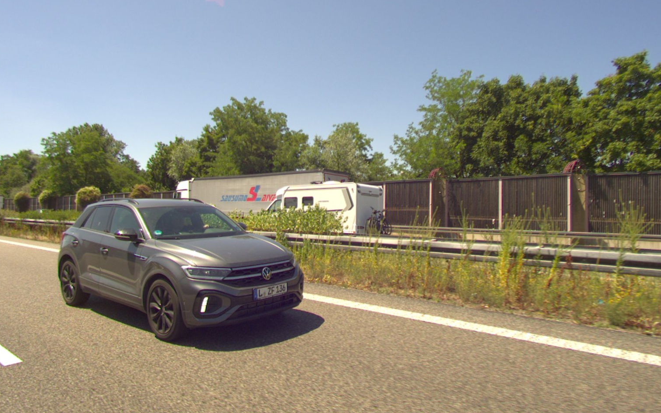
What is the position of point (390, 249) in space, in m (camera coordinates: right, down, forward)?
(1.16, 0.83, 8.64)

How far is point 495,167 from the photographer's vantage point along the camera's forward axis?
2892 cm

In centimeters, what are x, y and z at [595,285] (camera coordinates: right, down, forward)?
(359, 103, 611)

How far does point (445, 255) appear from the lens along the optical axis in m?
8.06

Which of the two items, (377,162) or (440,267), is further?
(377,162)

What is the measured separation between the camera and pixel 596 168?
25.9 m

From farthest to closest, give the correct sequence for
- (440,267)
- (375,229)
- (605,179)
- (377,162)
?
(377,162) > (605,179) > (375,229) > (440,267)

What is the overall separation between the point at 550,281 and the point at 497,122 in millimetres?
23939

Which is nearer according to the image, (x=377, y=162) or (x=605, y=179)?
(x=605, y=179)

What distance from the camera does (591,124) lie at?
25.8m

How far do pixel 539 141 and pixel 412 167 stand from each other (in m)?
10.7

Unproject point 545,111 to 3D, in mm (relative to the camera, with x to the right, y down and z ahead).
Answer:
(12569, -5412, 26141)

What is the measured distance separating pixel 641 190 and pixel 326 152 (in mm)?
29447

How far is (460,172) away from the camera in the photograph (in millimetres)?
33708

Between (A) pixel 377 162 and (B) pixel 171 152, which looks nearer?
(A) pixel 377 162

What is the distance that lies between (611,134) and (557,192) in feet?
14.6

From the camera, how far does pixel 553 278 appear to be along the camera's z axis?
21.1 ft

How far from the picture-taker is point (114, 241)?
22.5ft

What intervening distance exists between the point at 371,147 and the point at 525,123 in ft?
59.2

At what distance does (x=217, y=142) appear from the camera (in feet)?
166

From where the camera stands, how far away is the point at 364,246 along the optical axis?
9.23m

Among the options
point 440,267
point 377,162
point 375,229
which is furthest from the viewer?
point 377,162

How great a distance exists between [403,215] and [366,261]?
905 centimetres
